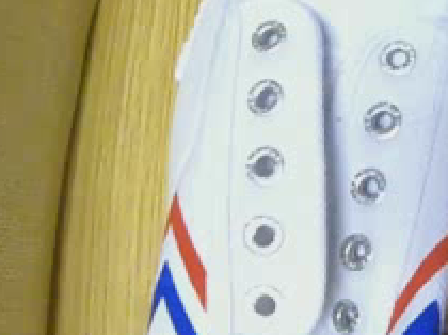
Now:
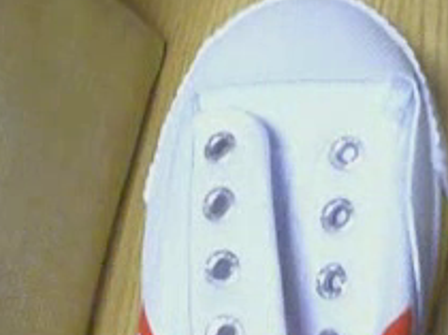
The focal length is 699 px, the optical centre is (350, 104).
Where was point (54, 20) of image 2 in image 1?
out of view
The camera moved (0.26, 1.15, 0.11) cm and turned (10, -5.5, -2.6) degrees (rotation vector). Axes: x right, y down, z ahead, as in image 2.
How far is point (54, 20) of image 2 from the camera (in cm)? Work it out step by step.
Same point in image 1: out of view, so can't triangulate
Depth by eye ≈ 17.7 cm
